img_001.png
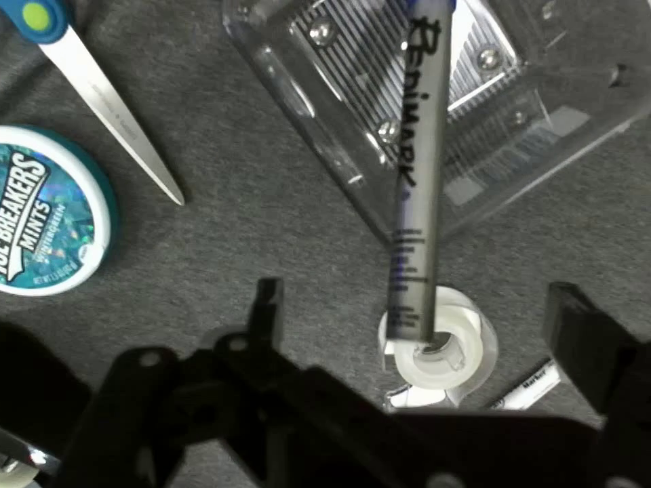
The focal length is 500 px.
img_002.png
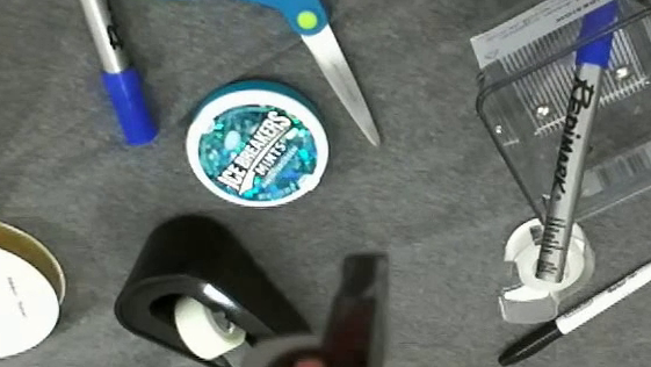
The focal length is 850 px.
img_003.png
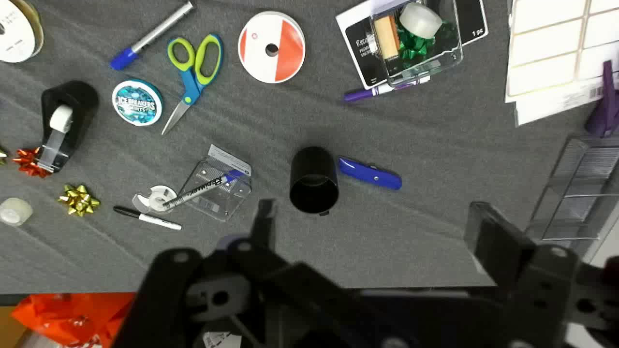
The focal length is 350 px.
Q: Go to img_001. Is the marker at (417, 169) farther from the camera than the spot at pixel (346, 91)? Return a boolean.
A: False
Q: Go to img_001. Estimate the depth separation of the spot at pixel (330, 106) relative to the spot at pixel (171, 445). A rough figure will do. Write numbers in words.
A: One hundred thirteen millimetres
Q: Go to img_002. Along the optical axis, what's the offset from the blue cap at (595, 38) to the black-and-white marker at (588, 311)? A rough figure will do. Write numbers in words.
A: One hundred sixty-one millimetres
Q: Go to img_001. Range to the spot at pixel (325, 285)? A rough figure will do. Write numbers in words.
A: Two hundred fifty-two millimetres
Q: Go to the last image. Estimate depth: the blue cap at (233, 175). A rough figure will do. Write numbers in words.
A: Six hundred forty-eight millimetres
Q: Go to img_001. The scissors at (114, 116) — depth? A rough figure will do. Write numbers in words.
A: Two hundred twelve millimetres
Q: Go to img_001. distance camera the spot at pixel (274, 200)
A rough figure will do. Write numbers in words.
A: Two hundred thirty-four millimetres
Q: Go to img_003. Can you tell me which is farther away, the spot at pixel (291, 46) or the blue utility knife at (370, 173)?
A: The blue utility knife at (370, 173)
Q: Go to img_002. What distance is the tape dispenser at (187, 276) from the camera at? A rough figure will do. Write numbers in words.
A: Four hundred ninety-four millimetres
